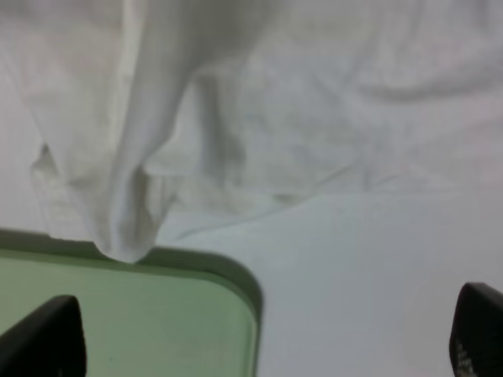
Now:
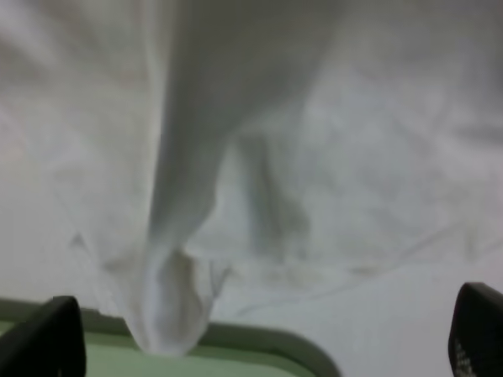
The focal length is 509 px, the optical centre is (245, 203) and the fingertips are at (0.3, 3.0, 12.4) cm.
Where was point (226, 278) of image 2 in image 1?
[172, 204]
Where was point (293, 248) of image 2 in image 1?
[232, 175]
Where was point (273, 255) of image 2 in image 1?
[217, 178]
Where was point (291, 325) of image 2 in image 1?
[222, 249]
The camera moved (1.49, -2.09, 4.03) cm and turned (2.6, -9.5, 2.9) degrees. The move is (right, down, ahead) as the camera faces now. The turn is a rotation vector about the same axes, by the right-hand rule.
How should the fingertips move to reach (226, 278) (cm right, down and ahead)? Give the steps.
Match in image 1: (172, 204)
Lens distortion: small
With the camera's turn undone = (172, 204) rotated by (-2.6, 9.5, -2.9) degrees = (258, 229)
Parallax in y = 229 − 278 = -49 px
Pixels from centre = 229 − 203 = 26 px
Depth = (focal length × move down − pixels from centre × move ahead) ÷ parallax = (509 × (-2.09) − 26 × 4.03) ÷ (-49) = (-1063.81 − 104.78) ÷ (-49) = -1168.59 ÷ (-49) = 23.8 cm
Right of the camera = (x − centre x) × depth ÷ focal length = (226 − 245) × 23.8 ÷ 509 = -0.9 cm
Down from the camera = (y − centre y) × depth ÷ focal length = (278 − 203) × 23.8 ÷ 509 = 3.5 cm
From the fingertips = (right, down, depth) − fingertips = (-0.9, 3.5, 23.8) − (0.3, 3.0, 12.4) = (-1.2, 0.5, 11.4) cm
If I closed now, would that point be between the fingertips? no
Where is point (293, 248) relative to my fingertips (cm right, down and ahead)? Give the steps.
Match in image 1: (232, 175)
Lens distortion: small
With the camera's turn undone = (232, 175) rotated by (-2.6, 9.5, -2.9) degrees = (316, 197)
Parallax in y = 197 − 248 = -51 px
Pixels from centre = 197 − 203 = -6 px
Depth = (focal length × move down − pixels from centre × move ahead) ÷ parallax = (509 × (-2.09) − (-6) × 4.03) ÷ (-51) = (-1063.81 − (-24.18)) ÷ (-51) = -1039.63 ÷ (-51) = 20.4 cm
Right of the camera = (x − centre x) × depth ÷ focal length = (293 − 245) × 20.4 ÷ 509 = 1.9 cm
Down from the camera = (y − centre y) × depth ÷ focal length = (248 − 203) × 20.4 ÷ 509 = 1.8 cm
From the fingertips = (right, down, depth) − fingertips = (1.9, 1.8, 20.4) − (0.3, 3.0, 12.4) = (1.6, -1.2, 8.0) cm
If I closed now, would that point be between the fingertips? no
